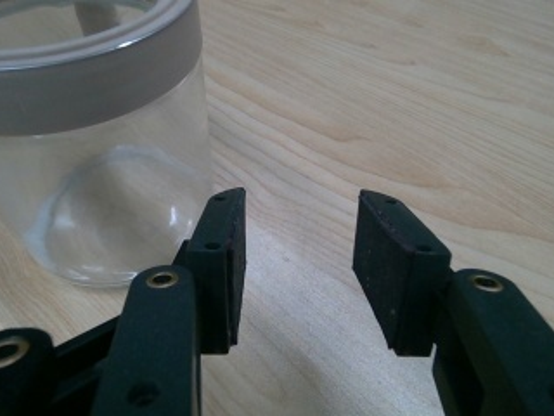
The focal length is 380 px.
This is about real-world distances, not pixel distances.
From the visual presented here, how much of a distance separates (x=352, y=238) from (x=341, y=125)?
0.256ft

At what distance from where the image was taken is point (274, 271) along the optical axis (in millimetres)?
151

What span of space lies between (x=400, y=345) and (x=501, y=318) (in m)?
0.03

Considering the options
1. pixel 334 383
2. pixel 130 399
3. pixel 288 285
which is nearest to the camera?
pixel 130 399

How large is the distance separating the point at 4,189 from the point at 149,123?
0.04 meters

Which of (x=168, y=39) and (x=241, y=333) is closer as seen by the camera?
(x=168, y=39)

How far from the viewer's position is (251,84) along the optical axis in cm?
23.5

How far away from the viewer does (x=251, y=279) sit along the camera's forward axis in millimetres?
148

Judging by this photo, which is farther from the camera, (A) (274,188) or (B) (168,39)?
(A) (274,188)

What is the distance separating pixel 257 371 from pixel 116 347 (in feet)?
0.27

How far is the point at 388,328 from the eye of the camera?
0.08 meters

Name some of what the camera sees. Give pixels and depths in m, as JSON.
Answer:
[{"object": "jar wall", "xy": [77, 174], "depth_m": 0.099}]

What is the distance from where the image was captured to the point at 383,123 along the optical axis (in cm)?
21.7

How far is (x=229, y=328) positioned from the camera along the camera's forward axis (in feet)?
0.25

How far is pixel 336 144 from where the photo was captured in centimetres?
20.3

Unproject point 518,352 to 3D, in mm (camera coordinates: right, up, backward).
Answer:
(35, -21, -54)

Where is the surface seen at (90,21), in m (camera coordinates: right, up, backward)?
(-0.066, 0.066, -0.132)

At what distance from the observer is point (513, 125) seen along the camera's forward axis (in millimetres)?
223
